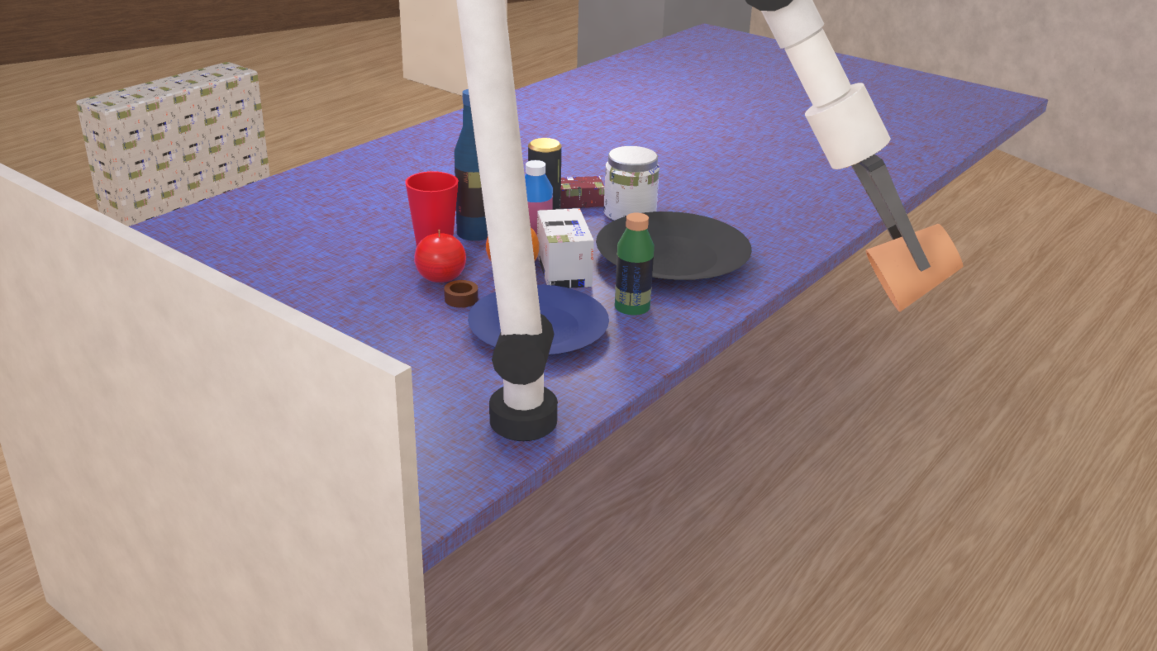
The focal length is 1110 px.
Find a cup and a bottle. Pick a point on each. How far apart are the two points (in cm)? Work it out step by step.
Cup: at (432, 202), depth ≈ 164.1 cm
Bottle: at (634, 267), depth ≈ 150.9 cm
Offset in the image plane ≈ 30.9 cm
Depth offset = 164.1 - 150.9 = 13.2 cm
Straight-line distance = sqrt(offset in the image plane^2 + depth offset^2) = sqrt(30.9^2 + 13.2^2) = 33.6 cm
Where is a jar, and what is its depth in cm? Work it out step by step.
Pixel: (630, 182)
Edge pixels: (605, 182), (658, 184)
Span in pixels = sqrt((658 - 605)^2 + (184 - 182)^2) = 53 px
Physical span ≈ 8.5 cm
Distance = focal length * physical span / span in pixels = 1110 * 8.5 / 53 = 178.0 cm
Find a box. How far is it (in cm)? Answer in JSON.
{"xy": [565, 248], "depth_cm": 157.6}
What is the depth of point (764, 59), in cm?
263.2
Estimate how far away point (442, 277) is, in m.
1.58
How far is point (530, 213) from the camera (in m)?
1.70
